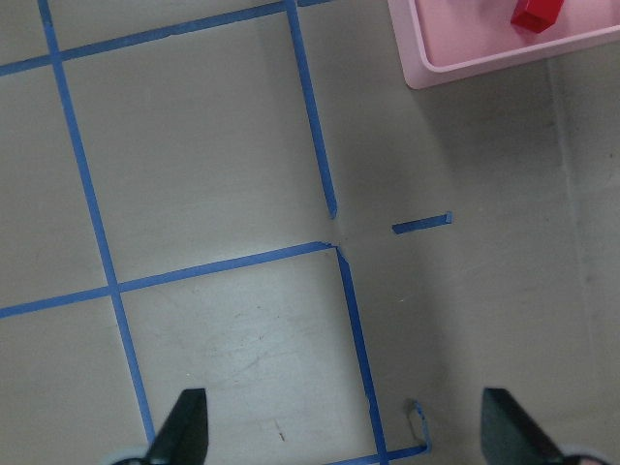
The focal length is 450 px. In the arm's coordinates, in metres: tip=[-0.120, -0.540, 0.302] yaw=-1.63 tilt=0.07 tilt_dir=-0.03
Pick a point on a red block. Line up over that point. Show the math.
Red block: at (528, 18)
Where the gripper would land: (327, 276)
Offset right in the picture ≈ 0.194 m
Offset up in the picture ≈ 0.245 m
Picture right, in the arm's axes = (cos(yaw), sin(yaw)) = (cos(-1.63), sin(-1.63)) = (-0.059, -0.998)
Picture up, in the arm's axes = (-sin(yaw), cos(yaw)) = (0.998, -0.059)
Move = offset right × picture right + offset up × picture up = 0.194 × (-0.059, -0.998) + 0.245 × (0.998, -0.059) = (0.233, -0.208) m
New position = tip + move = (-0.120, -0.540) + (0.233, -0.208) = (0.113, -0.748) m
Distance to move = √(0.233² + (-0.208)²) = 0.312 m
Lined up already (within 0.02 m)? 0.312 ≥ 0.02, so no
